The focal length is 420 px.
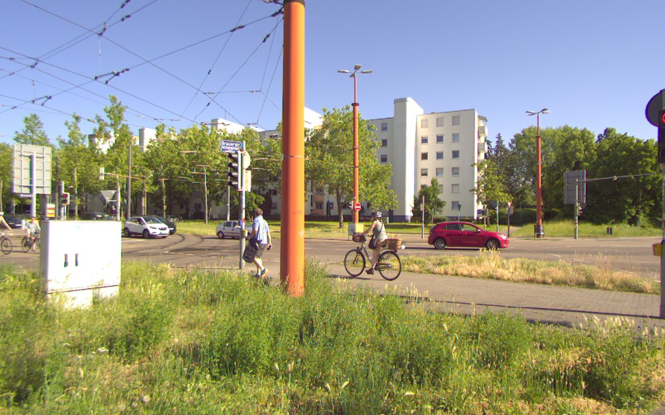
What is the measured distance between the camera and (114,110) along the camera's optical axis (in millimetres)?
44124

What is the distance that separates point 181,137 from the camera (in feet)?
210

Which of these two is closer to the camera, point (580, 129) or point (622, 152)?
point (622, 152)

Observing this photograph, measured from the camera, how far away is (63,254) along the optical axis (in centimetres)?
645

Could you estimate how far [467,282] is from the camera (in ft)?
32.1

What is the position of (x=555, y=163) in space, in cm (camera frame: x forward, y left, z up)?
(7869, -4093, 780)

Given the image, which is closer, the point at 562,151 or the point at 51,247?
the point at 51,247

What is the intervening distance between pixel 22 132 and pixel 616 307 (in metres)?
64.1

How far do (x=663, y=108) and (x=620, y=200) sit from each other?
61712mm

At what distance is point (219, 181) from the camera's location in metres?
66.5

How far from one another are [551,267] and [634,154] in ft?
196

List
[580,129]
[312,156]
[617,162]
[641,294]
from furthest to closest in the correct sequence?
[580,129], [617,162], [312,156], [641,294]

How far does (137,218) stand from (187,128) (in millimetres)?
24844

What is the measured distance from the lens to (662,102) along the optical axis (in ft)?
22.5

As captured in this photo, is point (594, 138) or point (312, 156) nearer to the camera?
point (312, 156)

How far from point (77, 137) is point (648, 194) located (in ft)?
280

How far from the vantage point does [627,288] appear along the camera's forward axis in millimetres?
9404

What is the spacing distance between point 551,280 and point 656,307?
11.5 feet

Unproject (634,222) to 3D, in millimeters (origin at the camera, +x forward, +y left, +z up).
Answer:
(61410, -43025, -2026)

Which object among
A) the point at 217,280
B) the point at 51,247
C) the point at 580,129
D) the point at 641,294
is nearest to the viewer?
the point at 51,247

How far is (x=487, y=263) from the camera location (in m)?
12.2

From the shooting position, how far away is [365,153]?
62842 mm

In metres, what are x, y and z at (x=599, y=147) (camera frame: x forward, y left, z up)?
(64.11, -39.63, 8.56)
